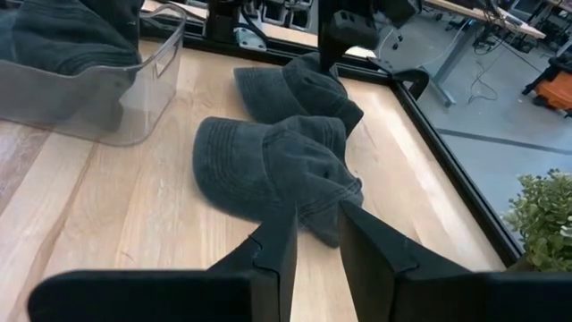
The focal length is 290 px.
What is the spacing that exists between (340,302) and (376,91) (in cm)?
44.3

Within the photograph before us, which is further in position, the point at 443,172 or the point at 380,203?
the point at 443,172

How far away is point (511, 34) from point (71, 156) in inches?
120.72

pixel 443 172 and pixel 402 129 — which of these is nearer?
pixel 443 172

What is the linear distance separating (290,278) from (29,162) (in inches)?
12.88

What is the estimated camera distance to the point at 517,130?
2716 millimetres

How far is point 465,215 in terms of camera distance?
1.323 ft

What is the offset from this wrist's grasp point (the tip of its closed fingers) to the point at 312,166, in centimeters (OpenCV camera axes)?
(1.5, -1.4, 19.3)

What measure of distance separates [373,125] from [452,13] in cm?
226.2

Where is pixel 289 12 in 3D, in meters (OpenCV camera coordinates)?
(0.010, -1.045, 2.008)

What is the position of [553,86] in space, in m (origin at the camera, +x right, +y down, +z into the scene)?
(3.001, -0.864, 3.233)

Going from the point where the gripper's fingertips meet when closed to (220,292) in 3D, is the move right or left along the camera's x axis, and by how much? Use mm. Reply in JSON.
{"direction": "left", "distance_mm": 19}

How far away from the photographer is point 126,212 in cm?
27.4

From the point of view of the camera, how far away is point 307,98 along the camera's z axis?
423 millimetres

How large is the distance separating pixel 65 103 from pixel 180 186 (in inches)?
5.45

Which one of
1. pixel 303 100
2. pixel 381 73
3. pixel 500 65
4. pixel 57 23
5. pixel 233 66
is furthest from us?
pixel 500 65

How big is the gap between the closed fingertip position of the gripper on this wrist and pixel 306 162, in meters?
0.194

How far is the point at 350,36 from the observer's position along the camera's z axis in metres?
0.326

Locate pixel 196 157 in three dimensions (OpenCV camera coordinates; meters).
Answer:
(-0.097, -0.005, 0.307)

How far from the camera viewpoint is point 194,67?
472 mm

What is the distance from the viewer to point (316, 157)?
0.316 m

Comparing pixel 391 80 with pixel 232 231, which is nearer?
pixel 232 231

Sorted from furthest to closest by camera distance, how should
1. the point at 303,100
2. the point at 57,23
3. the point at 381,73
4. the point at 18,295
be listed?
the point at 381,73 → the point at 303,100 → the point at 57,23 → the point at 18,295

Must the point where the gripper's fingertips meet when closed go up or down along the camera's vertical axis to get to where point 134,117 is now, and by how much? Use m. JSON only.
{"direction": "up", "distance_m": 0.067}

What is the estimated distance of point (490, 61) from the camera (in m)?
3.959

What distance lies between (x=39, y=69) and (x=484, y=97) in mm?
3667

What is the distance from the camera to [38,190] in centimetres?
26.6
